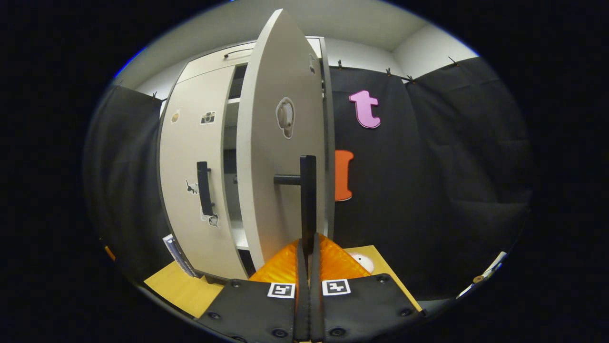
The spot at (211, 134) sits 17.9 cm from the camera.
The spot at (427, 125) sits 43.6 cm from the camera.
The spot at (353, 102) sits 46.7 cm from the camera.
The spot at (427, 206) sits 45.9 cm from the camera.
The spot at (383, 117) sits 47.5 cm from the camera.
The spot at (338, 204) sits 48.6 cm from the camera.
The z-distance from the camera to the spot at (346, 71) is 46.6 cm.
